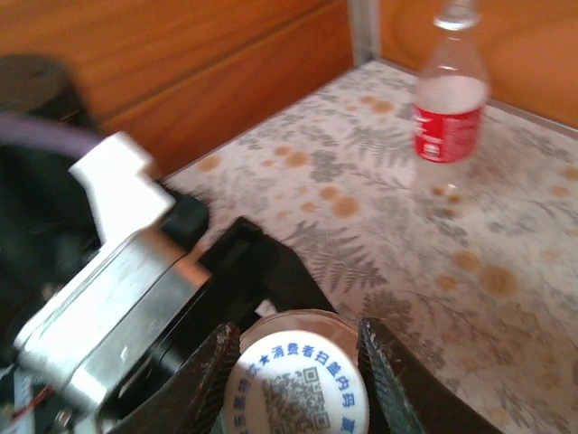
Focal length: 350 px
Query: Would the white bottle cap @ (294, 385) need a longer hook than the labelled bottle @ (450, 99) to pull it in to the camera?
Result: No
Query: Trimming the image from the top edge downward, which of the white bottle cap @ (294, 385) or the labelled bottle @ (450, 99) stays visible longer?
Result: The white bottle cap
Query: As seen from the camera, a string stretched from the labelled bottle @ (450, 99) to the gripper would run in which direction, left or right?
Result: Left
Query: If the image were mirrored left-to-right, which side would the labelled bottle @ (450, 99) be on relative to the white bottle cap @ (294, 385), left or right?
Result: Left
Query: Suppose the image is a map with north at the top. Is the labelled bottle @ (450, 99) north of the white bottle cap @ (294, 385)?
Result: Yes
